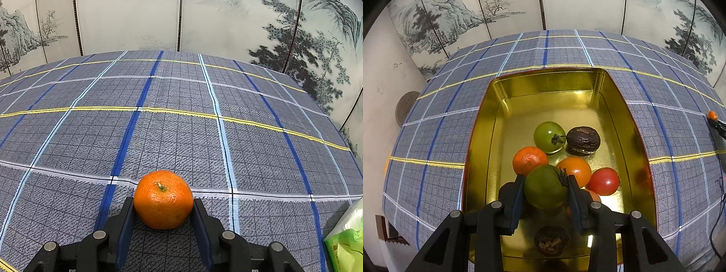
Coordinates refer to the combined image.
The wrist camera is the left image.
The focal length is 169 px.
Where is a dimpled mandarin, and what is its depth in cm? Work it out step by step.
Position in the image: (162, 199)
Endpoints: (133, 199), (193, 199)
Size in the image = 193 - 133 = 60 px
Actual size ~ 3.8 cm
Distance = focal length * actual size / size in the image = 169 * 3.8 / 60 = 10.7 cm
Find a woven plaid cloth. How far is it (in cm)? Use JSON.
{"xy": [177, 127], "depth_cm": 18.6}
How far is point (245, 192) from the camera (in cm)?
13.4
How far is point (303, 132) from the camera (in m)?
0.20
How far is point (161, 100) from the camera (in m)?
0.22
